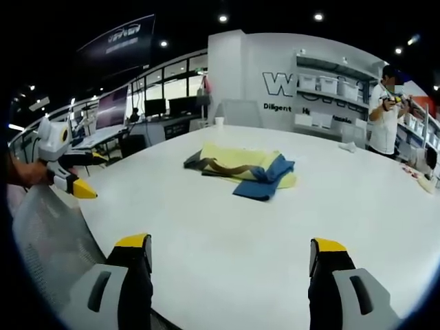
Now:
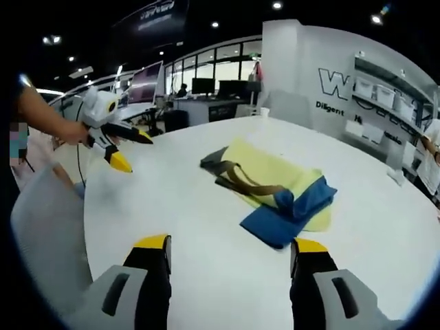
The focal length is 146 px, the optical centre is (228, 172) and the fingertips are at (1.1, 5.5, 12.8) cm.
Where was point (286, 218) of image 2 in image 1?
[263, 183]
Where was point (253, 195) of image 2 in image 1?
[234, 175]
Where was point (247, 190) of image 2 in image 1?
[229, 173]
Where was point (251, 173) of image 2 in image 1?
[226, 162]
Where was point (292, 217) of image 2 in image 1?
[268, 181]
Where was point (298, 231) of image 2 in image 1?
[274, 188]
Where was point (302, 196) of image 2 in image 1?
[270, 167]
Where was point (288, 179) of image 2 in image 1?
[256, 160]
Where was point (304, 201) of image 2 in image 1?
[272, 170]
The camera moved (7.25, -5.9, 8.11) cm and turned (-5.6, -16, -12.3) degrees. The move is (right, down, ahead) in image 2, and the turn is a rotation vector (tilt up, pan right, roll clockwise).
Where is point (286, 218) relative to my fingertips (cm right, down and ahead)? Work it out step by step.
In image 1: (263, 183)
Lens distortion: too large to triangulate
Depth by eye: about 23.5 cm
Right of the camera: about 10.3 cm
Down from the camera: about 8.2 cm
Offset = (right, down, depth) - fingertips = (10.3, 8.2, 23.5) - (1.1, 5.5, 12.8) = (9.2, 2.7, 10.7) cm
Would closing now pinch that exact spot? no
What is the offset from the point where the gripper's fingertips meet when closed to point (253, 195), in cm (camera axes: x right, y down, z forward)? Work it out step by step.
In image 1: (234, 175)
Lens distortion: small
Without the rotation = (234, 175) rotated by (5.6, 16, 12.3) degrees = (277, 166)
Disparity in y = 166 - 195 = -29 px
Pixels from centre = 166 - 172 = -6 px
Depth = (focal length * move down - pixels from centre * move ahead) / disparity = (146 * (-5.9) - (-6) * 8.11) / (-29) = (-861.4 - (-48.66)) / (-29) = -812.74 / (-29) = 28.0 cm
Right of the camera: about 4.9 cm
Down from the camera: about 4.6 cm
Offset = (right, down, depth) - fingertips = (4.9, 4.6, 28.0) - (1.1, 5.5, 12.8) = (3.8, -0.9, 15.2) cm
Would closing now pinch that exact spot? no
